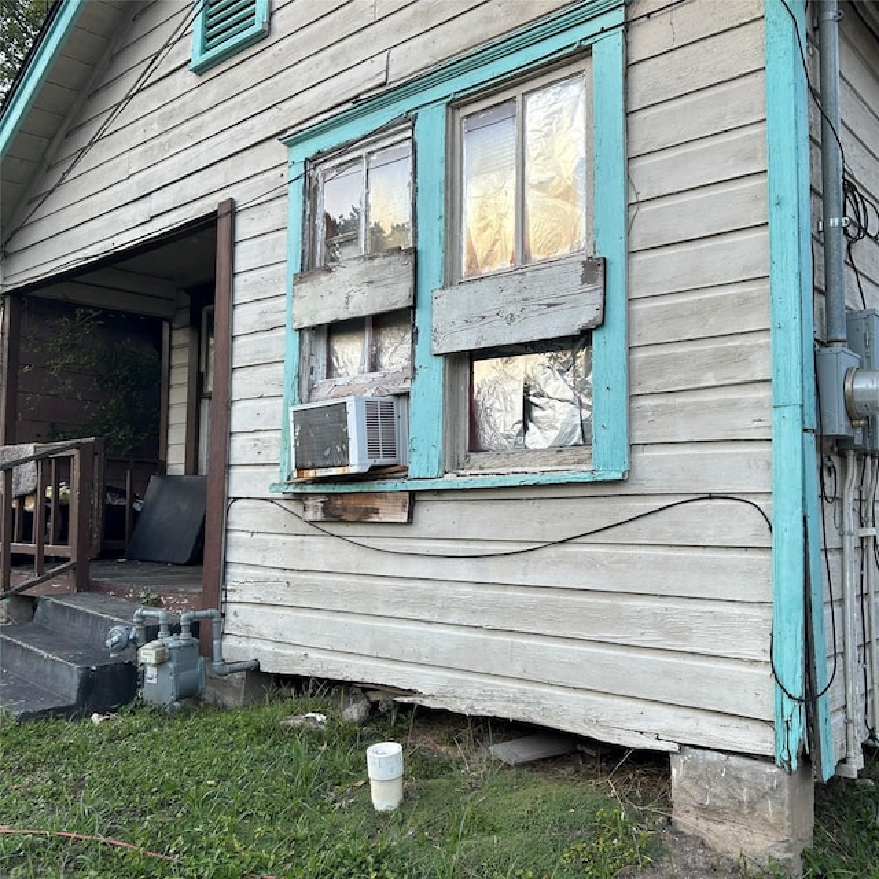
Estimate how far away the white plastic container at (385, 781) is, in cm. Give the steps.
Edges: (384, 742), (388, 812)
Physical size ≈ 26.9 cm
Size in the image = √((388 - 384)² + (812 - 742)²) = 70 px
Focal length ≈ 830 px
Depth = focal length · physical size / size in the image = 830 · 26.9 / 70 = 319.0 cm
